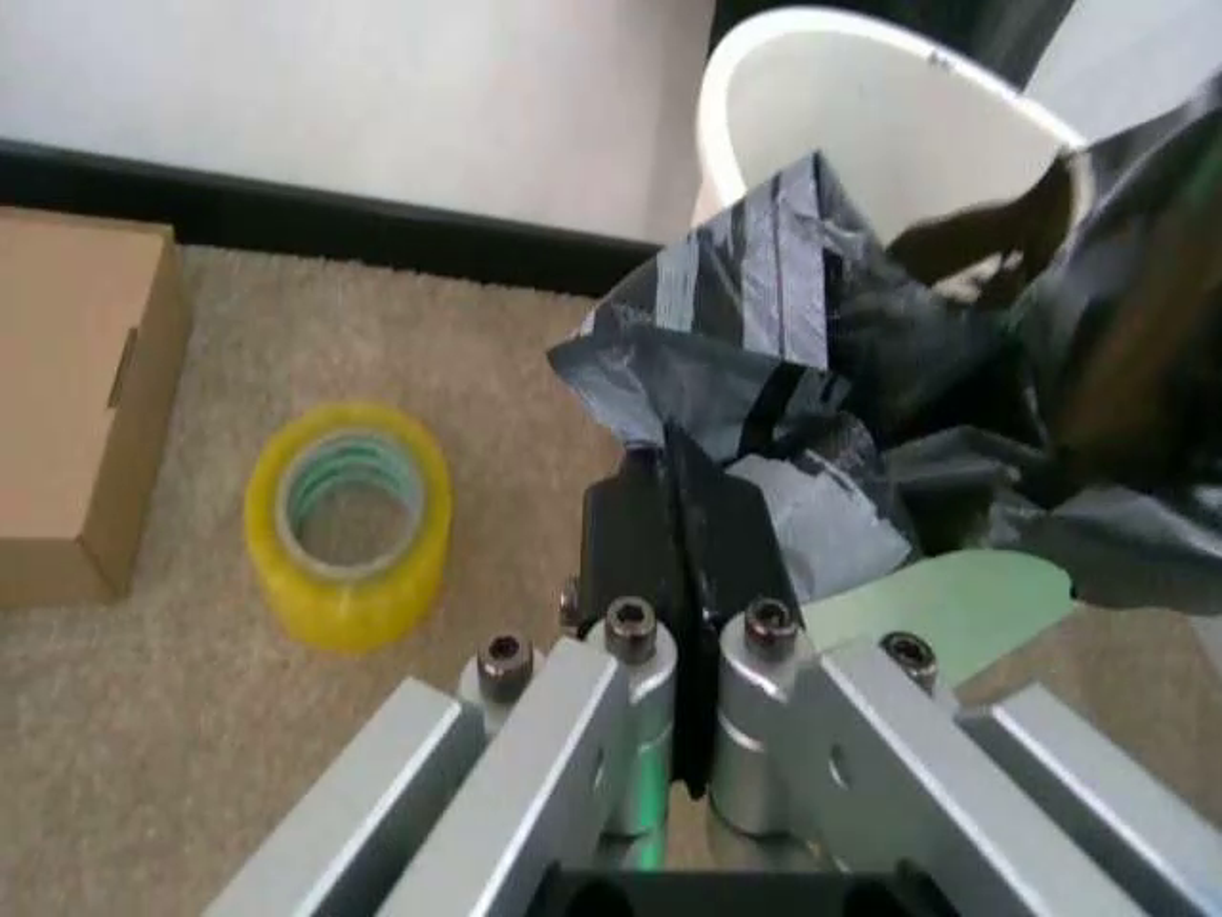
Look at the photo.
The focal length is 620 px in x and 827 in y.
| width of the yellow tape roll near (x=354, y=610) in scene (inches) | 4.5 |
